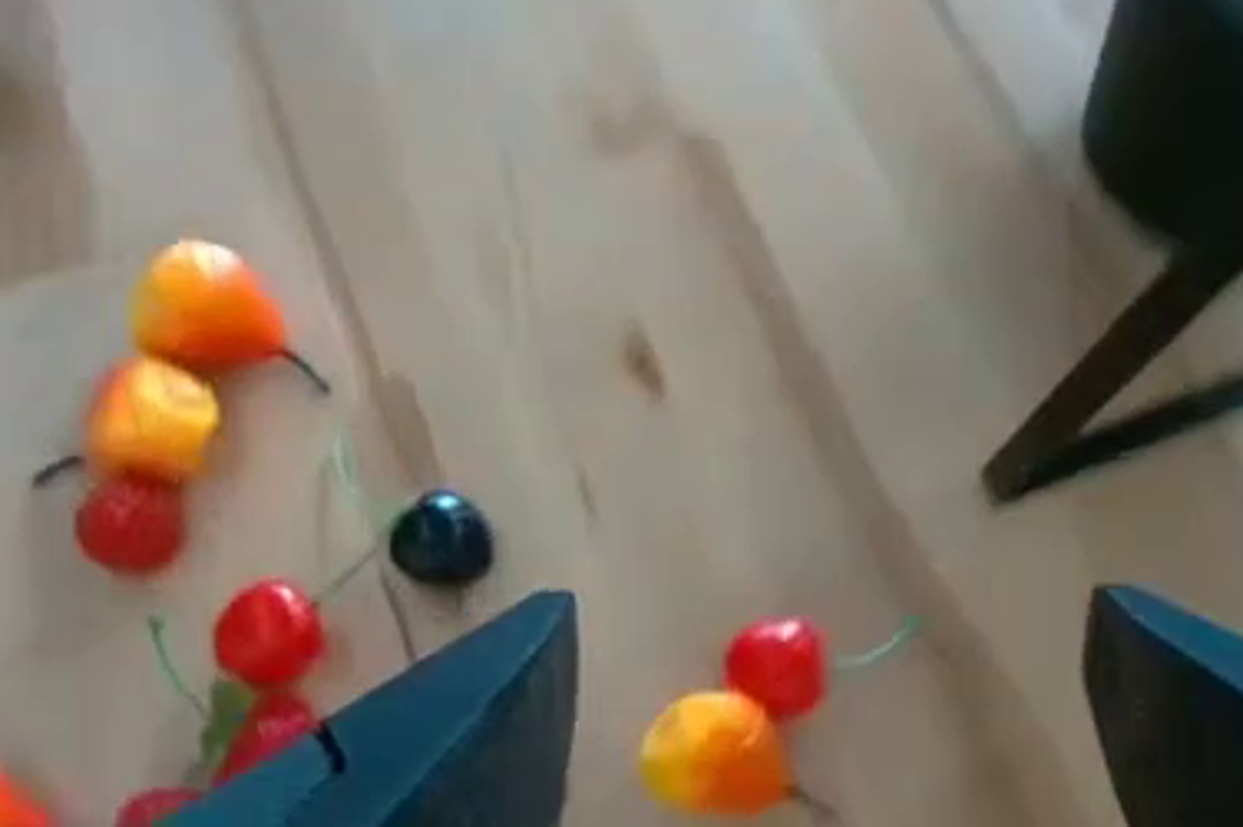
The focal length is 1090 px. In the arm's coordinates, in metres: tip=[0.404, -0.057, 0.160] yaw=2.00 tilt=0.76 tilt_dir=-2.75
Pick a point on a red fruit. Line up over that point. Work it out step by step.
Red fruit: at (778, 646)
Where the gripper would land: (774, 806)
Offset right in the picture ≈ 0.000 m
Offset up in the picture ≈ 0.036 m
Picture right, in the arm's axes = (cos(yaw), sin(yaw)) = (cos(2.00), sin(2.00)) = (-0.416, 0.909)
Picture up, in the arm's axes = (-sin(yaw), cos(yaw)) = (-0.909, -0.416)
Move = offset right * picture right + offset up * picture up = 0.000 * (-0.416, 0.909) + 0.036 * (-0.909, -0.416) = (-0.033, -0.015) m
New position = tip + move = (0.404, -0.057) + (-0.033, -0.015) = (0.371, -0.072) m
Distance to move = sqrt((-0.033)^2 + (-0.015)^2) = 0.036 m
Already lined up (within 0.02 m)? 0.036 >= 0.02, so no
